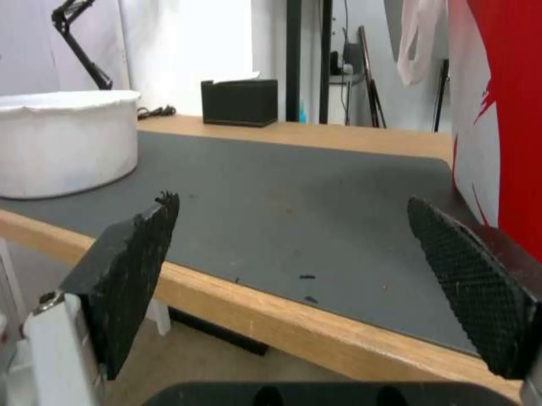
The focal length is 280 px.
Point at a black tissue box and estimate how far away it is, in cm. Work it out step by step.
Position in the image: (247, 103)
Opposite edges: (202, 103), (277, 103)
Apparent size = 277 - 202 = 75 px
Actual size ≈ 22.6 cm
Depth = focal length * actual size / apparent size = 280 * 22.6 / 75 = 84.4 cm
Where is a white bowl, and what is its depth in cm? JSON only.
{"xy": [68, 141], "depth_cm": 35.6}
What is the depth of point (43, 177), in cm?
36.4
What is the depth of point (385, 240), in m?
0.30
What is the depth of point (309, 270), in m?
0.26
